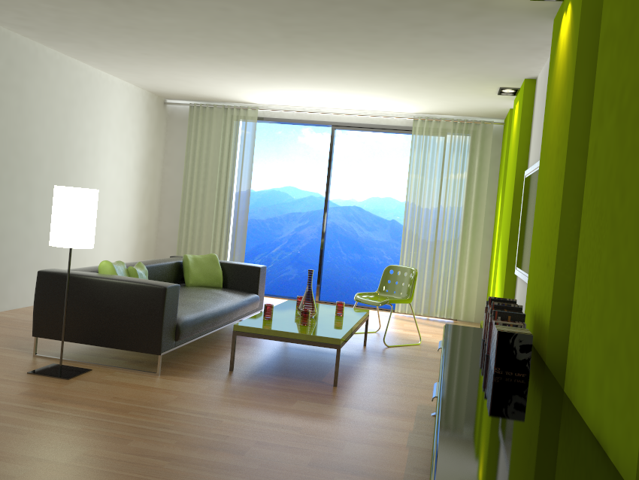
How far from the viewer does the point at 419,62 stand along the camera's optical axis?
5.88m

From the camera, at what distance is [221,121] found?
9.19m

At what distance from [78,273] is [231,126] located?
15.9 ft

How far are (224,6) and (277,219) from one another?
34.7 feet

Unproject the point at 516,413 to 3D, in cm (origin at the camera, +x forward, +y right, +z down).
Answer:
(240, 70, 62)

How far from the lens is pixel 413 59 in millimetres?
5786

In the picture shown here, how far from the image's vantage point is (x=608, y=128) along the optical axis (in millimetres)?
2446

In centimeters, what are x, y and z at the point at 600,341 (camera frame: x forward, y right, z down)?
(227, 94, 34)

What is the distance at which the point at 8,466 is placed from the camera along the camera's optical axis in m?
2.90

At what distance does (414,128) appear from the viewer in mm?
8729

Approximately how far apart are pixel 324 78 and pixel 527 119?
211 cm

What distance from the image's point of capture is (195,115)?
927 centimetres

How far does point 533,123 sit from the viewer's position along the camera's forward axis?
6.03m

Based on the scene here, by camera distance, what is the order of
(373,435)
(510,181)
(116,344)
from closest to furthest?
(373,435), (116,344), (510,181)

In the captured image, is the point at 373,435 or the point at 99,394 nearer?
the point at 373,435

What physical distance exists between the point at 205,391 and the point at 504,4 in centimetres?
312

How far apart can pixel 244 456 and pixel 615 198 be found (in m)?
2.09

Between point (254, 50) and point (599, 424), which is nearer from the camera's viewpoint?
point (599, 424)

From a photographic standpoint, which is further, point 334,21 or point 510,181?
point 510,181

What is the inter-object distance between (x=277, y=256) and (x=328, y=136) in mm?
2992

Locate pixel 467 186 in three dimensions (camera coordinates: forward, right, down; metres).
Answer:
(8.57, 1.89, -0.69)

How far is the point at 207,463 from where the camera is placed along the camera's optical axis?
10.4 ft

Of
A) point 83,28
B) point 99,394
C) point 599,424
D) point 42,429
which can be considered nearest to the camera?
point 599,424
